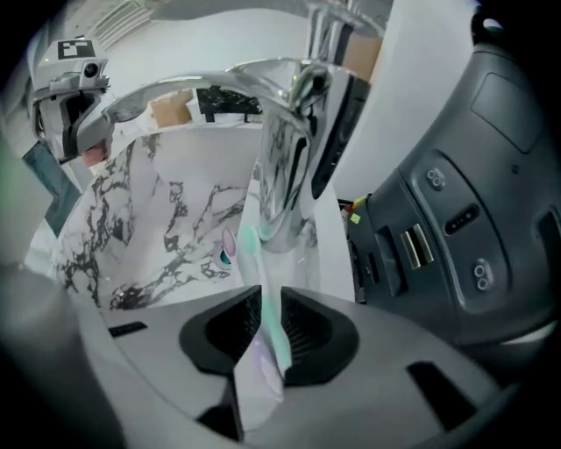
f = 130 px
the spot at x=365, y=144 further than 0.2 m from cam Yes
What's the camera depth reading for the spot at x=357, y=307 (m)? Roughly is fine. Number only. 0.06
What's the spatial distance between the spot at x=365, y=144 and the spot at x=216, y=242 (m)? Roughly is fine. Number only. 0.62
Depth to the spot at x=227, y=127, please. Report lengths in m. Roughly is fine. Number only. 0.22
